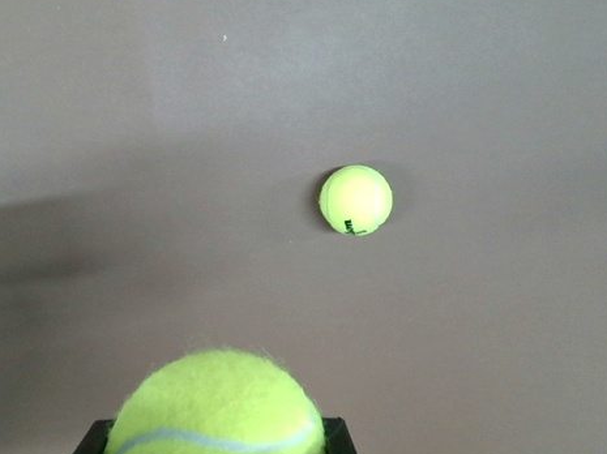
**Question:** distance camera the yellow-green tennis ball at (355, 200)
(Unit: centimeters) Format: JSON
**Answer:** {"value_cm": 46.3}

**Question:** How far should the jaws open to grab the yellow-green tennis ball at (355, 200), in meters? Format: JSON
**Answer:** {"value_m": 0.066}

